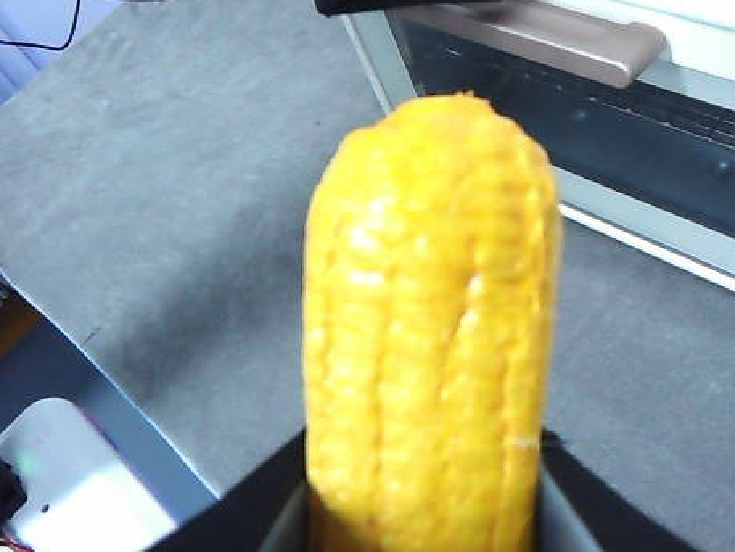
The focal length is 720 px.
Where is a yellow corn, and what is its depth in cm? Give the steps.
Position in the image: (430, 383)
Edge pixels: (305, 390), (546, 393)
Size in pixels = sqrt((546 - 305)^2 + (393 - 390)^2) = 241 px
Actual size ≈ 3.4 cm
Distance = focal length * actual size / size in pixels = 720 * 3.4 / 241 = 10.2 cm
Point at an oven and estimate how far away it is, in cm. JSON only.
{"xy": [668, 95], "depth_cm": 32.0}
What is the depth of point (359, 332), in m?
0.095
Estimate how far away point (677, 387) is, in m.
0.405
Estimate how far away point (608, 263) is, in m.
0.458
